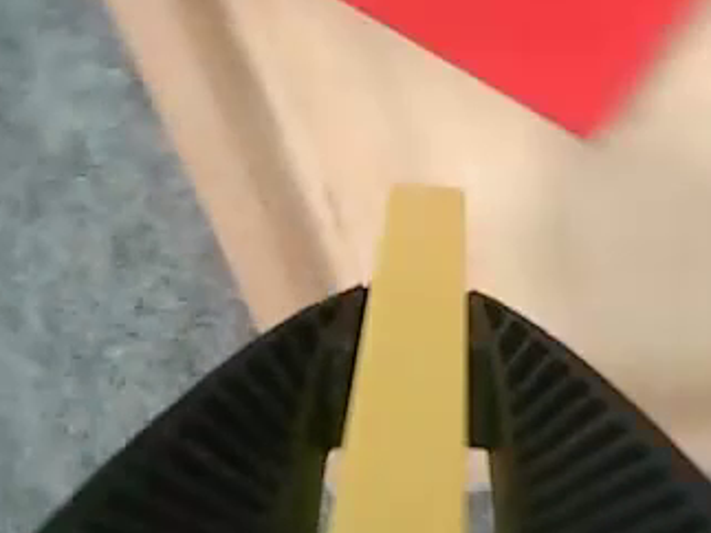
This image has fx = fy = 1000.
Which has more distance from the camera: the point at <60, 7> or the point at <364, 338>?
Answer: It would be the point at <60, 7>.
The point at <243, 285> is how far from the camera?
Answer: It's 17.5 centimetres away.
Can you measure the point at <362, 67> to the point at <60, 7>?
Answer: Close to 4.6 centimetres.
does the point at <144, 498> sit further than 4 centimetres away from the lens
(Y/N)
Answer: Y.
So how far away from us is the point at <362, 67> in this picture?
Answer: Its depth is about 15.0 centimetres.
